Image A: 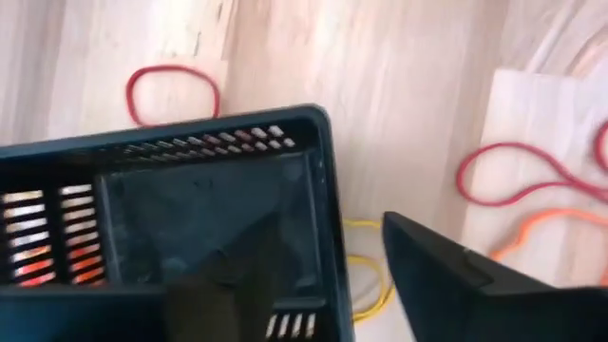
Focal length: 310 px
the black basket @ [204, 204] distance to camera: 17.3 cm
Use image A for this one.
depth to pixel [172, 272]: 17.6 cm
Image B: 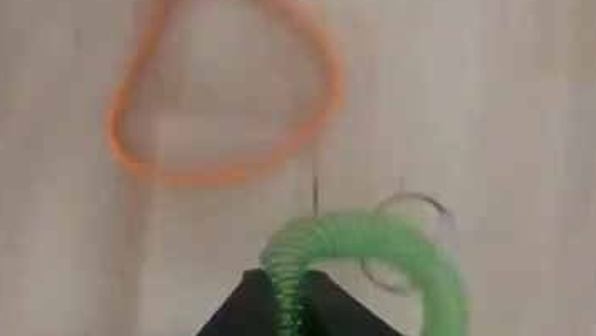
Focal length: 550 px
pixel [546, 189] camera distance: 16.3 cm
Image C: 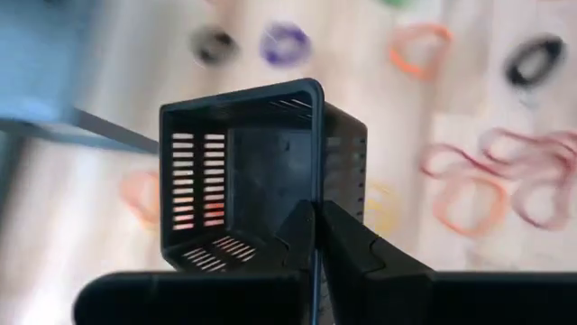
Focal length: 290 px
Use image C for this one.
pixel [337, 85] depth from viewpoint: 33.1 cm
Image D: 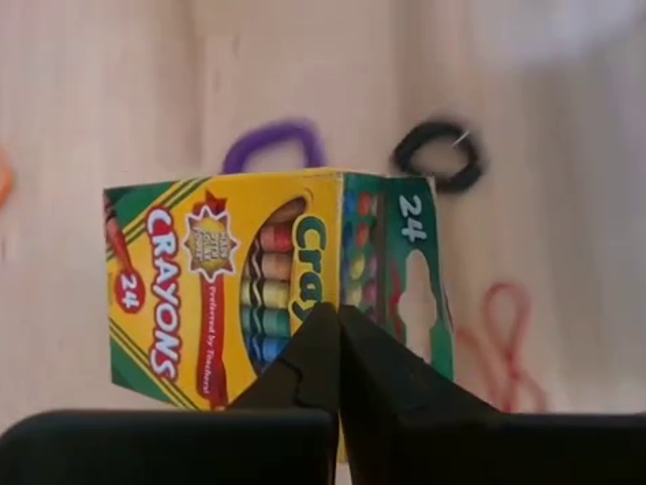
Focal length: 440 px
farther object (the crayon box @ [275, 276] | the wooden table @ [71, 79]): The wooden table
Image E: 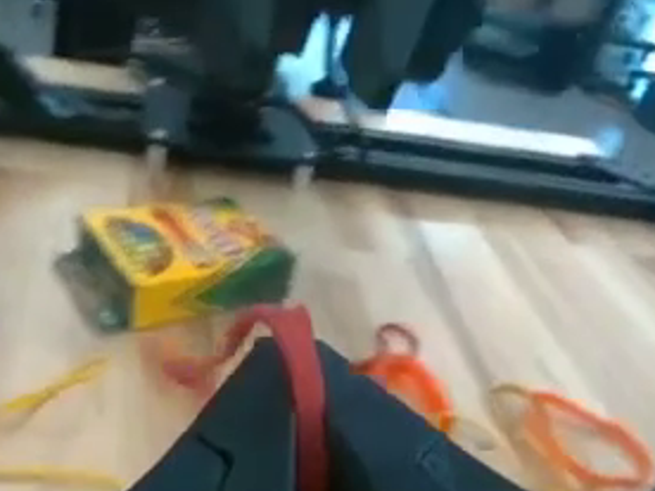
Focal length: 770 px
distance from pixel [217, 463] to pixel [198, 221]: 36.5 cm
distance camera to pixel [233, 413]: 7.8 cm
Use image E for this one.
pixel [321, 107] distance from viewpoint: 65.4 cm
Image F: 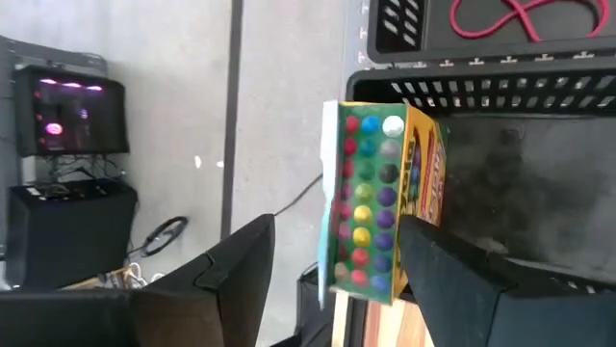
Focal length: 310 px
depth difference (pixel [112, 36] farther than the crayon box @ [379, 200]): 188.1 cm
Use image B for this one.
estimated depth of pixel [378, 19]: 15.2 cm
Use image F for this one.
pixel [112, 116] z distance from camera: 189.0 cm
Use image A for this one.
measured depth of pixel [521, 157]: 15.1 cm
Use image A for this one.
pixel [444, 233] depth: 15.8 cm
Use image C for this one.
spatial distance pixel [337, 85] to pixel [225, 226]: 20.9 cm
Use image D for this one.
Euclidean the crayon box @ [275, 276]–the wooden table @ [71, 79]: 16.3 cm
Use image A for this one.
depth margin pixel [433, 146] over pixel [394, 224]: 6.5 cm
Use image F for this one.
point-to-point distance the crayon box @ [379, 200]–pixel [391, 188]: 0.6 cm
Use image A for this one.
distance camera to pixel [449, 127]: 15.6 cm
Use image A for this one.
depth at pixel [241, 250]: 7.5 cm
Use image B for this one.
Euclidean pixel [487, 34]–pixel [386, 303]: 8.0 cm
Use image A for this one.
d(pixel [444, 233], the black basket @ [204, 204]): 13.0 cm
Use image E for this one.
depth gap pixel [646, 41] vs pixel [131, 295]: 425.5 cm
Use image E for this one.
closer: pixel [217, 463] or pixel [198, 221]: Pixel [217, 463]
